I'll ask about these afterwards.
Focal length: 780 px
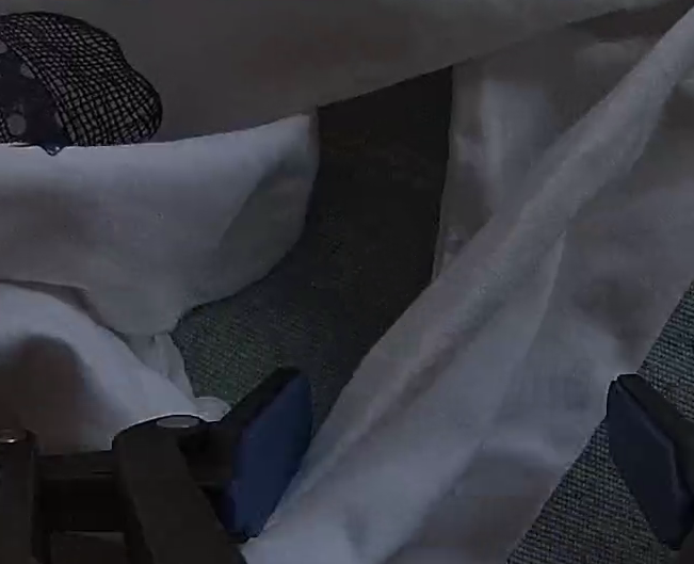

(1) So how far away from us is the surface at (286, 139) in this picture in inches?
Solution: 7 inches
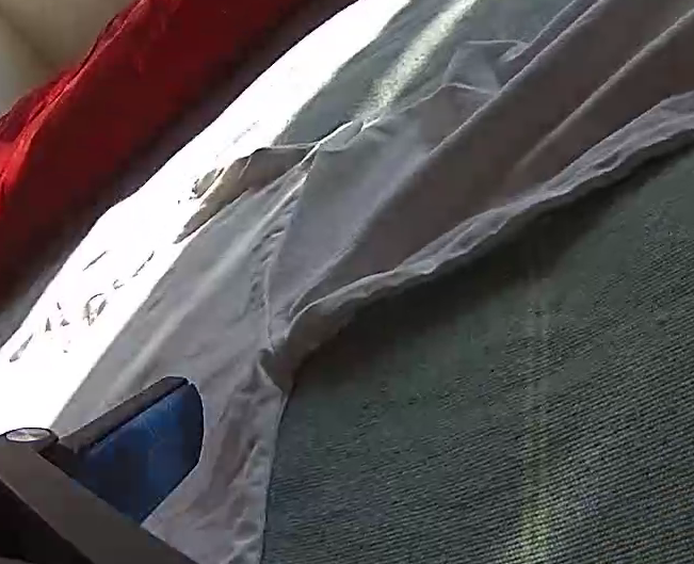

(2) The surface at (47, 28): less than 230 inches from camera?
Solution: Yes
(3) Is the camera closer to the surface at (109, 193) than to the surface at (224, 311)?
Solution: No
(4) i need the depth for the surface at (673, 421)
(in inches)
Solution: 7 inches
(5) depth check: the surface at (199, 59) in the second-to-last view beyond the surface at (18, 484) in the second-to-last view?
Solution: Yes
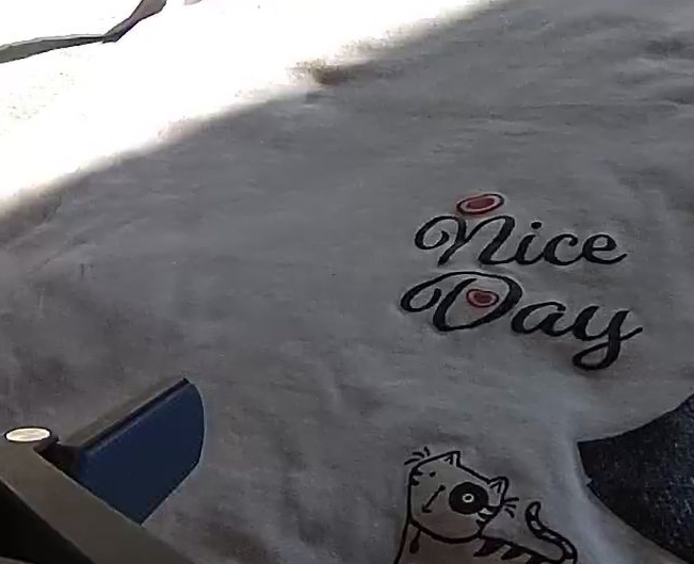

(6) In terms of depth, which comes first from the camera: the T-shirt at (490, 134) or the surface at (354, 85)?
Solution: The T-shirt at (490, 134)
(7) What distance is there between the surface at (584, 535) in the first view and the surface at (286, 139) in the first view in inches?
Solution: 5 inches
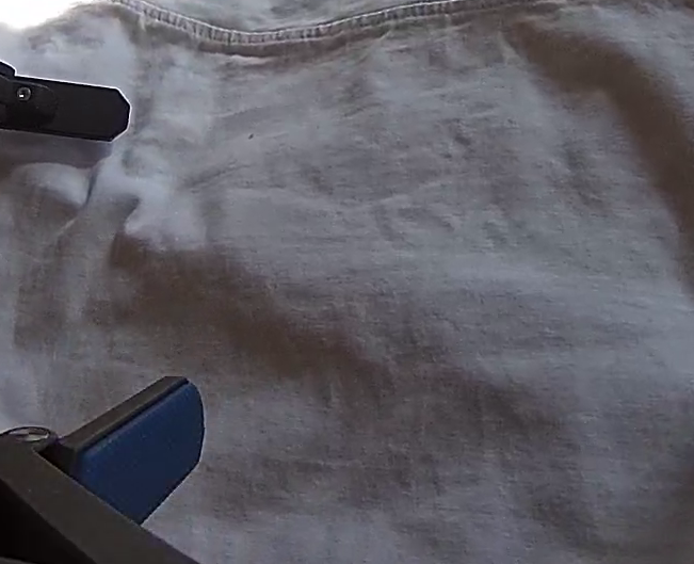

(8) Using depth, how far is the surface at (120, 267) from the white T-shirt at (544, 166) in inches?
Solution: 5 inches
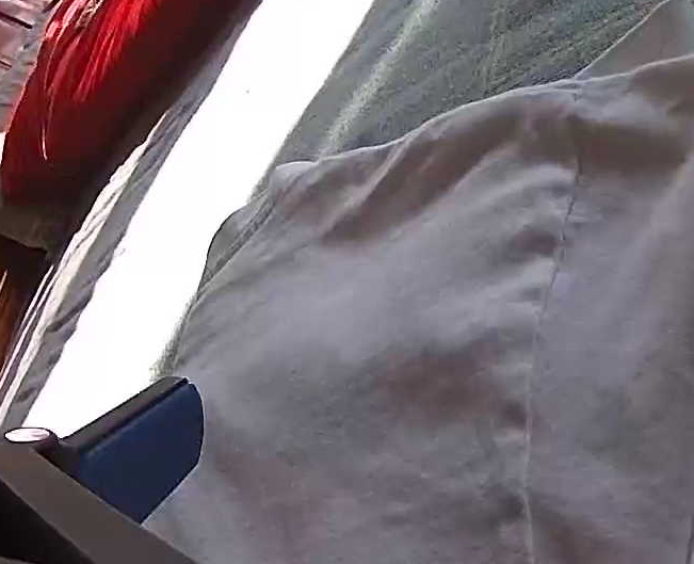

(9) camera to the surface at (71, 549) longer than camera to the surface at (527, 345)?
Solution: No
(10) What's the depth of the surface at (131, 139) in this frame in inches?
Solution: 41 inches
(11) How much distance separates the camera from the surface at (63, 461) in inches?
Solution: 4 inches
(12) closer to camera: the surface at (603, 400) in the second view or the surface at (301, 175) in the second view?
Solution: The surface at (603, 400) in the second view
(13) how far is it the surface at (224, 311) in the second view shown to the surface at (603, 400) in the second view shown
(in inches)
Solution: 8 inches
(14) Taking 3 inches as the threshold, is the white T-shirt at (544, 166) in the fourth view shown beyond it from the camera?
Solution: Yes
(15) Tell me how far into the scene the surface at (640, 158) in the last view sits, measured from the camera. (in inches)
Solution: 6 inches
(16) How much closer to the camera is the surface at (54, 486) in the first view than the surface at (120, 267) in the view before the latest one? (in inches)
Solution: 6 inches
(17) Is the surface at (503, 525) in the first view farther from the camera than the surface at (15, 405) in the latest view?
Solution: No
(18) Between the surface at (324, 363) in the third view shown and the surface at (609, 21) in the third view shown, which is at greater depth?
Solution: The surface at (609, 21) in the third view shown
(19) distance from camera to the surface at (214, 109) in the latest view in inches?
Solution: 25 inches
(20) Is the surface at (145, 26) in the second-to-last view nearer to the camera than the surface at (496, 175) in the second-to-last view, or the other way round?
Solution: The surface at (496, 175) in the second-to-last view
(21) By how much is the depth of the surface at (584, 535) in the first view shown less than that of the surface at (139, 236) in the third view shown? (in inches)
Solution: 4 inches
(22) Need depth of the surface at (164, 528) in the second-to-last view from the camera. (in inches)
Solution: 8 inches
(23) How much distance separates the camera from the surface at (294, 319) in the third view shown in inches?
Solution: 9 inches
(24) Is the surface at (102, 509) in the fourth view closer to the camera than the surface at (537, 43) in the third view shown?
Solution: Yes
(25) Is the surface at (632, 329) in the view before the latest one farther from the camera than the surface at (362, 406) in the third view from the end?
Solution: No
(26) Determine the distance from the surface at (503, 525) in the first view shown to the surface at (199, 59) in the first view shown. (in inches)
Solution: 5 inches
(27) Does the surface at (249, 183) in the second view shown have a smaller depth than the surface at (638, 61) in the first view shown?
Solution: No
